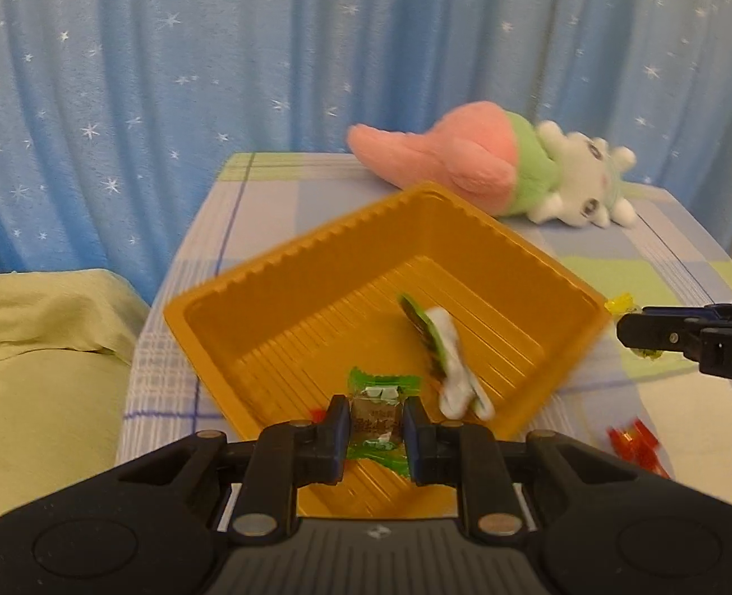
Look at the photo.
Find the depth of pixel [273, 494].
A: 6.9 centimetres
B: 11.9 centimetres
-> A
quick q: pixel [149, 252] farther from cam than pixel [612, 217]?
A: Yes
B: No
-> A
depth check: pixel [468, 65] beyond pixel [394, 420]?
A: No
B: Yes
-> B
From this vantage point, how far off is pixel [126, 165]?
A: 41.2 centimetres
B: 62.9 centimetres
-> B
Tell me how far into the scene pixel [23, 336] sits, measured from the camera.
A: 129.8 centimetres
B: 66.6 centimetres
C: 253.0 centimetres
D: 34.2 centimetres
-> B
